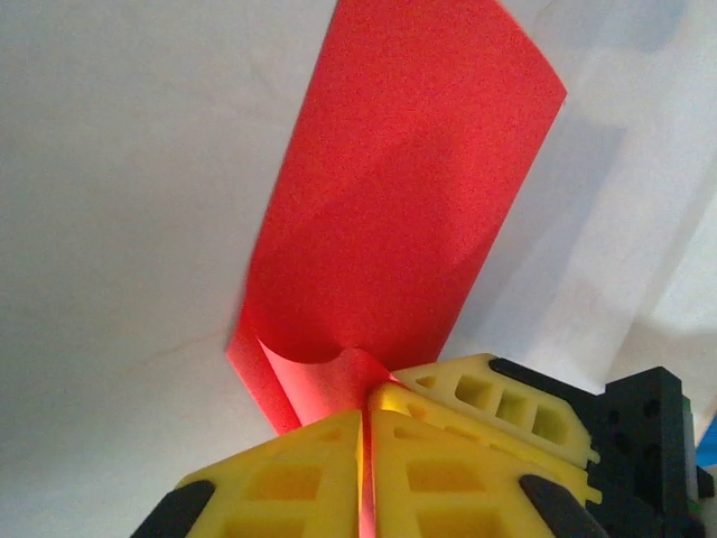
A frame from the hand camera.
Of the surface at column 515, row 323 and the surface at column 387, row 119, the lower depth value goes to the surface at column 387, row 119.
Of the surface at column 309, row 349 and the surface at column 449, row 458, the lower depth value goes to the surface at column 449, row 458.
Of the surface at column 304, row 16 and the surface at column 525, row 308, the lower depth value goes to the surface at column 304, row 16.
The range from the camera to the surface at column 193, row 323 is 0.086 metres.
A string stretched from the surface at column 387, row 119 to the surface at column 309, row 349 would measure 0.060 metres.
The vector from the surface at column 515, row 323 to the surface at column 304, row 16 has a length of 0.192 metres.
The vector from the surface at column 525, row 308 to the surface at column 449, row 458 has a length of 0.179 metres.
